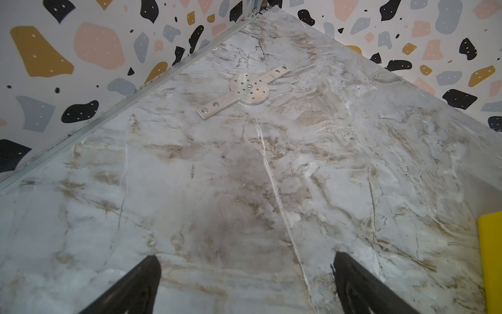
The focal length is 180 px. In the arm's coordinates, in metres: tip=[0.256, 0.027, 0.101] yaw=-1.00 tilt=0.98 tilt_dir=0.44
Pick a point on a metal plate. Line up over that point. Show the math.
Metal plate: pixel (251, 89)
Spot straight below the gripper: (228, 267)
Offset right in the picture ≈ 0.028 m
Offset up in the picture ≈ 0.238 m
Picture right, in the arm's axes = (cos(yaw), sin(yaw)) = (cos(-1.00), sin(-1.00)) = (0.540, -0.841)
Picture up, in the arm's axes = (-sin(yaw), cos(yaw)) = (0.841, 0.540)
Move = offset right × picture right + offset up × picture up = 0.028 × (0.540, -0.841) + 0.238 × (0.841, 0.540) = (0.215, 0.105) m
Target = tip + move = (0.256, 0.027) + (0.215, 0.105) = (0.471, 0.132) m
Length of the move = √(0.215² + 0.105²) = 0.239 m
Already lined up (within 0.02 m)? 0.239 ≥ 0.02, so no
